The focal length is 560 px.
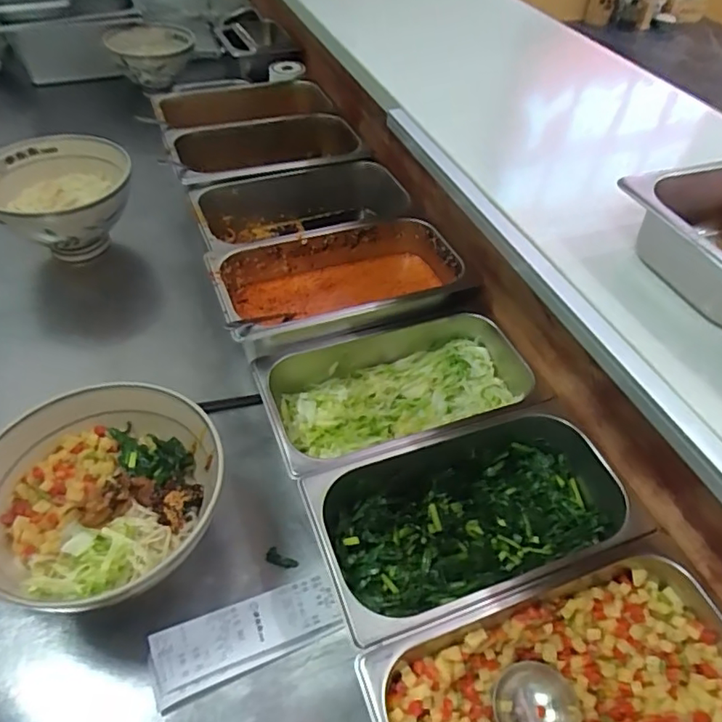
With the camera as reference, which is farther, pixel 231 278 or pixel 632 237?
pixel 231 278

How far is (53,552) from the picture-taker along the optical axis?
515mm

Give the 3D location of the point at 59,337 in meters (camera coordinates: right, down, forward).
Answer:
(-0.446, -0.035, 0.827)

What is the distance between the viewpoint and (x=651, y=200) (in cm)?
44.4

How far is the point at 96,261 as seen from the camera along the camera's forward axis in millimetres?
907

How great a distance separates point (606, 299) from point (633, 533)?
24.3cm

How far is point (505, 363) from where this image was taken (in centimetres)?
74.5

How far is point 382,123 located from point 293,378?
478 mm

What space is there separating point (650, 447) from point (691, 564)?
113 mm

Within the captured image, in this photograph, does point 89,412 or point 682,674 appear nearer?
point 682,674

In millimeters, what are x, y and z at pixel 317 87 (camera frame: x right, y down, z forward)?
(-82, -511, 1043)

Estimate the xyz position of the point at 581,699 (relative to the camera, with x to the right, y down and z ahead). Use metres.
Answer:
(0.200, 0.306, 0.506)

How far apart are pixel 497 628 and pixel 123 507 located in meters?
0.37

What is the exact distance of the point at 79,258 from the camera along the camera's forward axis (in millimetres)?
890

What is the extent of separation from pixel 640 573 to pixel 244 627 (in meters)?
0.39

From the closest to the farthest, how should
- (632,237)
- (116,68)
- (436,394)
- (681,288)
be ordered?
(681,288) < (632,237) < (436,394) < (116,68)

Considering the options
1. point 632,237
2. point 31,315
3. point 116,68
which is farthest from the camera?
point 116,68

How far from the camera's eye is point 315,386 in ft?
2.35

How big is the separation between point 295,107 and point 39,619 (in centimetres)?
84.5

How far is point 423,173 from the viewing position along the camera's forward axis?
85.0 centimetres

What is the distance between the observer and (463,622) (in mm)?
481

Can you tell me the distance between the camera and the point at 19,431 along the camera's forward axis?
21.26 inches
